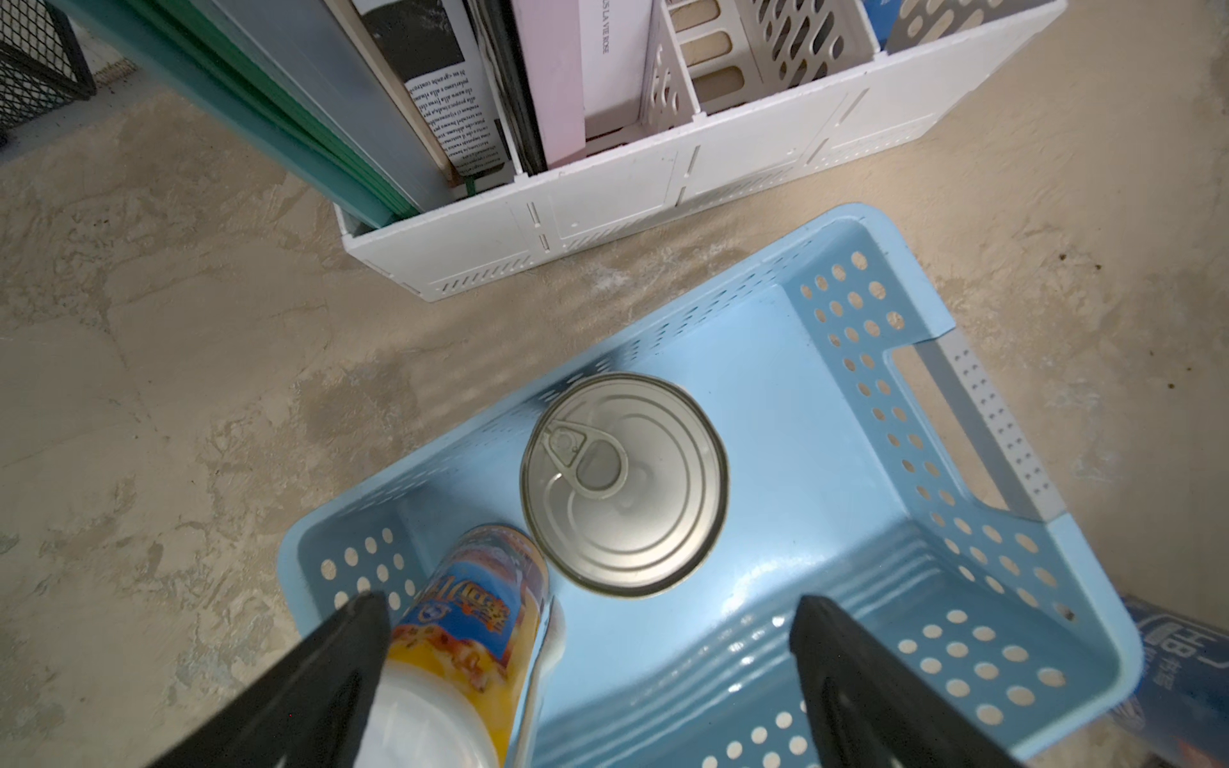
Estimate how far the white-lidded jar seen at (479,598) lies from the pull-tab metal can seen at (621,481) in the physical scene. Tell me briefly.
Answer:
About 0.077 m.
teleop here, will the pull-tab metal can seen at (621,481) fit between the pads at 0.2 m open?
Answer:
yes
Between the pull-tab metal can seen at (621,481) and the light blue basket seen at (985,432), which is nearer the lens? Answer in a sentence.
Answer:
The nearer one is the pull-tab metal can.
